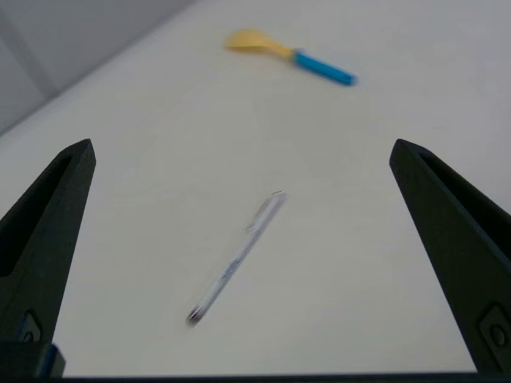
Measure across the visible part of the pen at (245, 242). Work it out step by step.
Real size ≈ 14.5 cm
Edge pixels: (189, 324), (281, 191)
Size in pixels = sqrt((281 - 189)^2 + (324 - 191)^2) = 162 px
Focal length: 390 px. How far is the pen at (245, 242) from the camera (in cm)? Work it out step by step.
Distance from the camera = focal length * real size / size in pixels = 390 * 14.5 / 162 = 34.9 cm
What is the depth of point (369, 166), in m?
0.378
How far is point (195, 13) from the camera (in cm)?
57.1
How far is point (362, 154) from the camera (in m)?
0.387
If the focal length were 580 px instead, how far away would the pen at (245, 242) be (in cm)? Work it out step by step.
Distance from the camera = focal length * real size / size in pixels = 580 * 14.5 / 162 = 51.9 cm
